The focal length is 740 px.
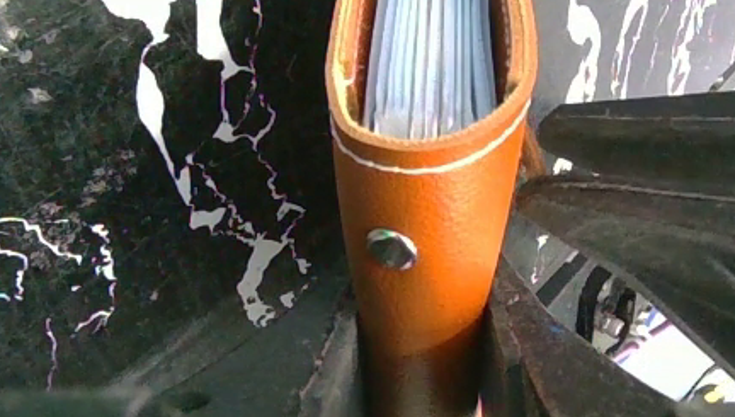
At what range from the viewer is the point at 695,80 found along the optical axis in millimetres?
362

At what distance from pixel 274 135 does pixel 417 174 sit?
2.68 inches

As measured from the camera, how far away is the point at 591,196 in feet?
0.464

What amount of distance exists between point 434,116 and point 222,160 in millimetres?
56

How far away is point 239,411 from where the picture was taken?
72mm

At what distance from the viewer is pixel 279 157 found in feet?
0.491

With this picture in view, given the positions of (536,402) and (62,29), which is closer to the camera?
(536,402)

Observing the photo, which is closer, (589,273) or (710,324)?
(710,324)

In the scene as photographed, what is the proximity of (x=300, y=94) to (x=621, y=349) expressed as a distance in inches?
13.53

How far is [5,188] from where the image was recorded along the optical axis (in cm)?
10.9

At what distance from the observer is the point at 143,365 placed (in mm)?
145

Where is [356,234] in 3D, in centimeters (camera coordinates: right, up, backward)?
(-0.1, -0.3, -9.4)

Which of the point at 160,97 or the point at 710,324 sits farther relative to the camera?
the point at 710,324

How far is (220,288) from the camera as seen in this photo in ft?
0.501

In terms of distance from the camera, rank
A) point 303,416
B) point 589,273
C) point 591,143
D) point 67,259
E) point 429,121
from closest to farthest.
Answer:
point 303,416 → point 429,121 → point 67,259 → point 591,143 → point 589,273

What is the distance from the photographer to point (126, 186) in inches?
4.92

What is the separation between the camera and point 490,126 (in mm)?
82

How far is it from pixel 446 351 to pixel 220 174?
0.057 m

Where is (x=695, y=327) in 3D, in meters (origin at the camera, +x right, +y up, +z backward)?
(0.070, -0.025, -0.152)

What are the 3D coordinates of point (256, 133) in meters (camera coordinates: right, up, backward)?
(-0.021, 0.014, -0.142)

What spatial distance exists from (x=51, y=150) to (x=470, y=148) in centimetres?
6.5

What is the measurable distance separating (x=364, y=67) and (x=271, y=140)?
4.7 centimetres

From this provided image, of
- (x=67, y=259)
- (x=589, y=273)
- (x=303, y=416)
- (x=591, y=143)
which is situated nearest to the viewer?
(x=303, y=416)
